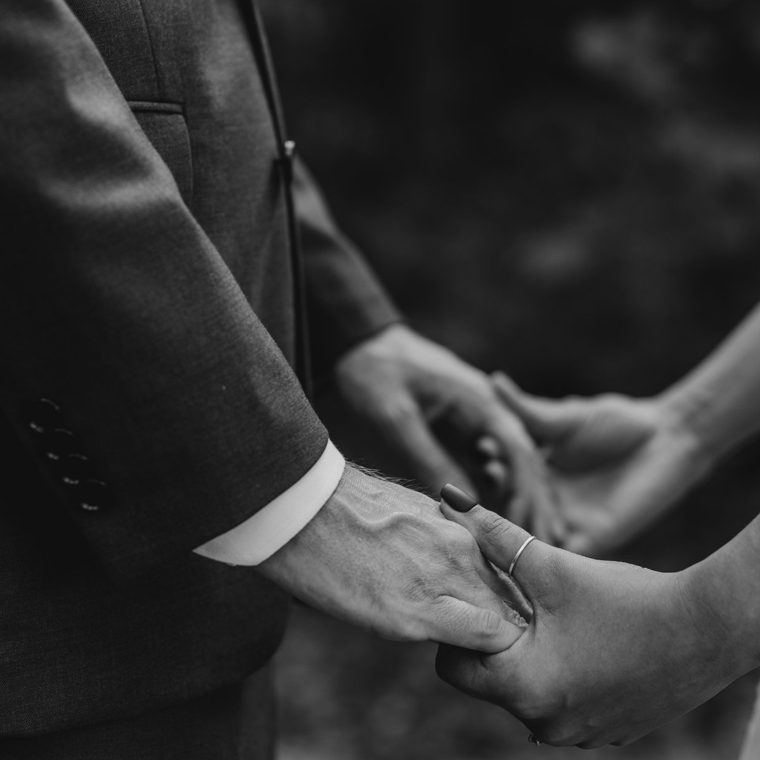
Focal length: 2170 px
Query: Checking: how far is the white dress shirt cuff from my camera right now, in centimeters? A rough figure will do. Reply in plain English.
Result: Around 108 centimeters.
